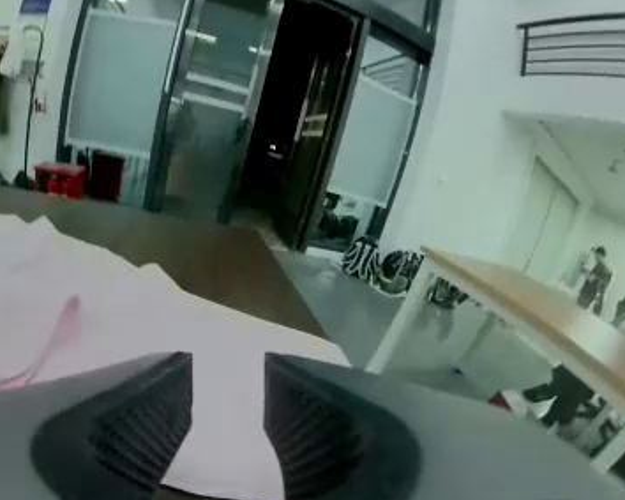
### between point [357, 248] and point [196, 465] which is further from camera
point [357, 248]

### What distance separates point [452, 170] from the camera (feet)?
9.7

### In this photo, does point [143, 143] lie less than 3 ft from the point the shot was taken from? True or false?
false

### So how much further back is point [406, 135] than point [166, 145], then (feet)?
3.1

